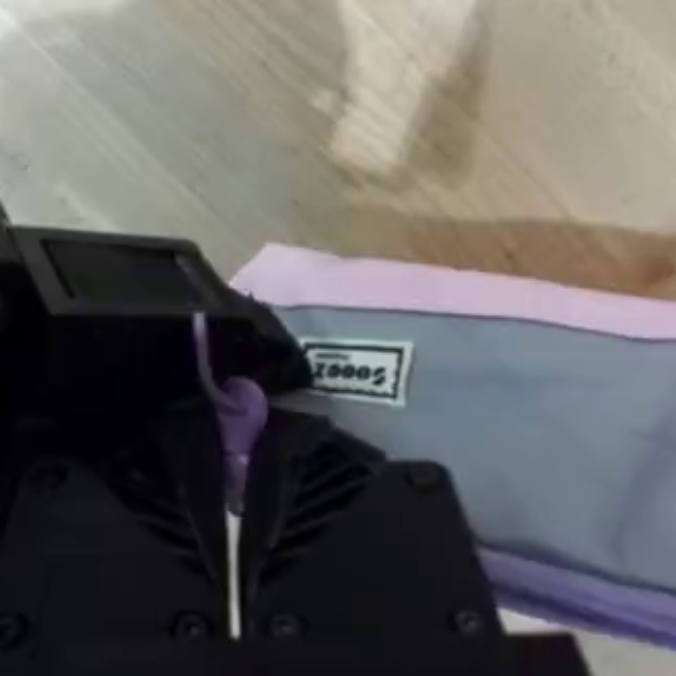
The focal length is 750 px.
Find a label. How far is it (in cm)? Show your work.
Position in the image: (359, 367)
Edges: (313, 369), (407, 373)
Apparent size = √((407 - 313)² + (373 - 369)²) = 94 px
Actual size ≈ 2.8 cm
Distance = focal length × actual size / apparent size = 750 × 2.8 / 94 = 22.3 cm
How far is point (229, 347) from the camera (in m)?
0.18
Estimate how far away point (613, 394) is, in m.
0.21
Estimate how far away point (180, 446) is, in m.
0.16
